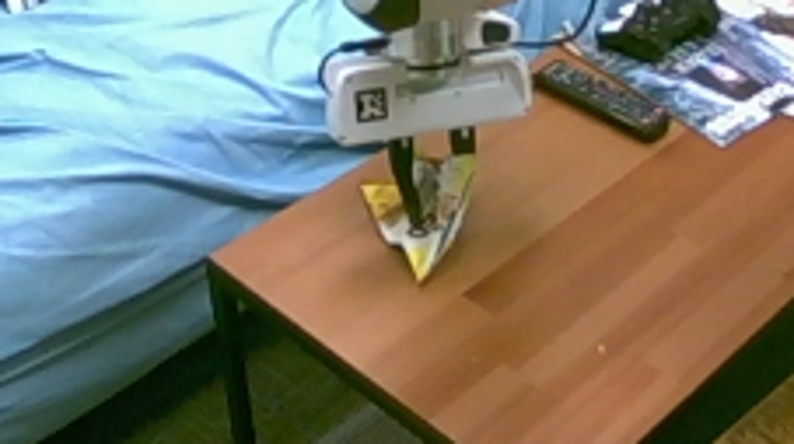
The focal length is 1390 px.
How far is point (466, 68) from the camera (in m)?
1.329
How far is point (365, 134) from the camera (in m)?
1.307
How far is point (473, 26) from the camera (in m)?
1.303
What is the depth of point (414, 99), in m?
1.317
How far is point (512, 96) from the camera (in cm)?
135.4
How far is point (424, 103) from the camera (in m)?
1.322
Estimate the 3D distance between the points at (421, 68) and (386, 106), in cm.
4.9
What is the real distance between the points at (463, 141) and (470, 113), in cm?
3.1
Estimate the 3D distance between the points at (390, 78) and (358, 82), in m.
0.031
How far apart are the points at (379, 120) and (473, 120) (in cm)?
9.6
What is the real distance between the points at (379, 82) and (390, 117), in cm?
3.6
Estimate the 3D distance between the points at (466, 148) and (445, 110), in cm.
5.0
